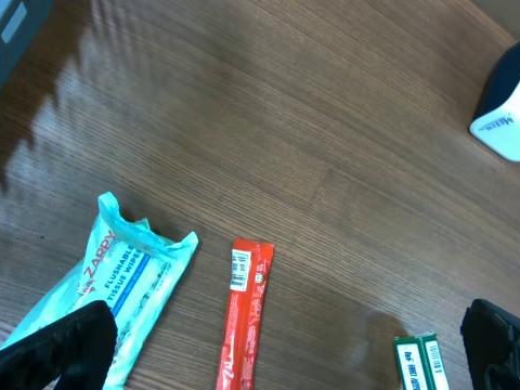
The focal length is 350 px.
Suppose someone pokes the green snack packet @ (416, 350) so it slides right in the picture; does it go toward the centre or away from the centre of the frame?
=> Away from the centre
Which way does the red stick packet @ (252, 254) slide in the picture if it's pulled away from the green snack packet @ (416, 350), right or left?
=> Left
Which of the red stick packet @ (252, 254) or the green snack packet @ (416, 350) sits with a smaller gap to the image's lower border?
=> The green snack packet
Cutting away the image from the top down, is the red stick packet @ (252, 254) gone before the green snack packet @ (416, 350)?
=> Yes
